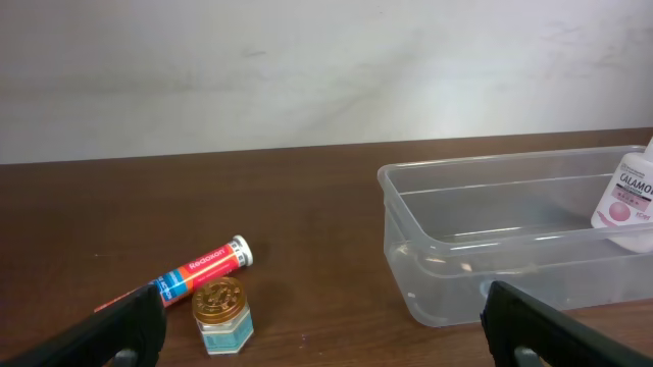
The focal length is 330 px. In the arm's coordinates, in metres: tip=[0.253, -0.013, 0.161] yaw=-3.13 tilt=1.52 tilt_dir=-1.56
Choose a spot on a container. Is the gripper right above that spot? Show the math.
Container: at (488, 214)
Where the gripper would land: below the picture
Gap right in the picture ≈ 0.183 m
Gap up in the picture ≈ 0.244 m
Picture right, in the arm's axes = (cos(yaw), sin(yaw)) = (cos(-3.13), sin(-3.13)) = (-1.000, -0.012)
Picture up, in the arm's axes = (-sin(yaw), cos(yaw)) = (0.012, -1.000)
Move = gap right × picture right + gap up × picture up = 0.183 × (-1.000, -0.012) + 0.244 × (0.012, -1.000) = (-0.180, -0.246) m
Goal = tip + move = (0.253, -0.013) + (-0.180, -0.246) = (0.073, -0.259) m
Distance to move = √((-0.180)² + (-0.246)²) = 0.305 m
Lined up (within 0.02 m)? 0.305 ≥ 0.02, so no
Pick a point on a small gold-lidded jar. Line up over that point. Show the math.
Small gold-lidded jar: at (220, 309)
Where the gripper would land: below the picture
Gap right in the picture ≈ -0.078 m
Gap up in the picture ≈ 0.101 m
Picture right, in the arm's axes = (cos(yaw), sin(yaw)) = (cos(-3.13), sin(-3.13)) = (-1.000, -0.012)
Picture up, in the arm's axes = (-sin(yaw), cos(yaw)) = (0.012, -1.000)
Move = gap right × picture right + gap up × picture up = -0.078 × (-1.000, -0.012) + 0.101 × (0.012, -1.000) = (0.079, -0.100) m
Goal = tip + move = (0.253, -0.013) + (0.079, -0.100) = (0.332, -0.113) m
Distance to move = √(0.079² + (-0.100)²) = 0.127 m
Lined up already (within 0.02 m)? 0.127 ≥ 0.02, so no
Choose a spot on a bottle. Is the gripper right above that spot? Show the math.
Bottle: at (624, 208)
Where the gripper would land: below the picture
Gap right in the picture ≈ 0.309 m
Gap up in the picture ≈ 0.217 m
Picture right, in the arm's axes = (cos(yaw), sin(yaw)) = (cos(-3.13), sin(-3.13)) = (-1.000, -0.012)
Picture up, in the arm's axes = (-sin(yaw), cos(yaw)) = (0.012, -1.000)
Move = gap right × picture right + gap up × picture up = 0.309 × (-1.000, -0.012) + 0.217 × (0.012, -1.000) = (-0.306, -0.221) m
Goal = tip + move = (0.253, -0.013) + (-0.306, -0.221) = (-0.053, -0.234) m
Distance to move = √((-0.306)² + (-0.221)²) = 0.377 m
Lined up (within 0.02 m)? 0.377 ≥ 0.02, so no
